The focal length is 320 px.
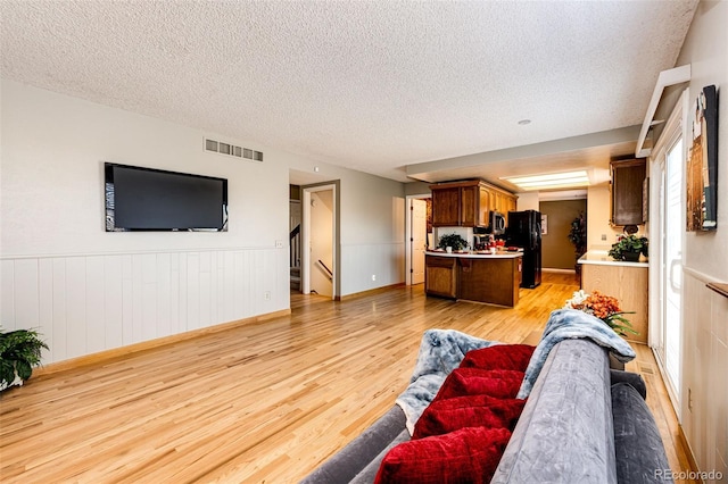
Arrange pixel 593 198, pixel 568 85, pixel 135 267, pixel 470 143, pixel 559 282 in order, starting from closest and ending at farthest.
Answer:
pixel 568 85
pixel 135 267
pixel 470 143
pixel 593 198
pixel 559 282

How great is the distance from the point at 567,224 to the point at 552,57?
9.01 meters

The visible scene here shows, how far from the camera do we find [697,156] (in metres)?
1.57

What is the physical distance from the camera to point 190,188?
379 centimetres

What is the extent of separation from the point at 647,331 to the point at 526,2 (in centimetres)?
364

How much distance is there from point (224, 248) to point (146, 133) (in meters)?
1.54

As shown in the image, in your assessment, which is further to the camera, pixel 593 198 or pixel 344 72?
pixel 593 198

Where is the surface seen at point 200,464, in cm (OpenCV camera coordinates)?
(-89, 121, 175)

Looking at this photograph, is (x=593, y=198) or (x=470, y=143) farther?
(x=593, y=198)

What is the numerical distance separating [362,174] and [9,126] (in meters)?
4.74

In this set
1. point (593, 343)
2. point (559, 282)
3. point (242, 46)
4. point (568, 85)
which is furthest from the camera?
point (559, 282)

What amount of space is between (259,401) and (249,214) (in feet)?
8.96

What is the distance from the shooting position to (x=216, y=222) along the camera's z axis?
13.3 ft

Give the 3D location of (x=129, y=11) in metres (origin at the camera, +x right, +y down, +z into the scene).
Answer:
(-1.35, -1.33, 1.86)

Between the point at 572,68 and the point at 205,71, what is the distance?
2.83m

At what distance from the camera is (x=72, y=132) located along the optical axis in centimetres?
301

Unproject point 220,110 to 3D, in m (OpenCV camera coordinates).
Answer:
(-1.47, -1.35, 3.31)

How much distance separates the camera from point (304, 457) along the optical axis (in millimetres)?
1797

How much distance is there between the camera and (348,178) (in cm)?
609

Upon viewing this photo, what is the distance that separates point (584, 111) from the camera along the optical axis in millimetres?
3291

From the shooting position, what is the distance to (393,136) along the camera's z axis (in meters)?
4.13

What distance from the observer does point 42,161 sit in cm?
285

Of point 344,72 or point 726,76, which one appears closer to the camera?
point 726,76
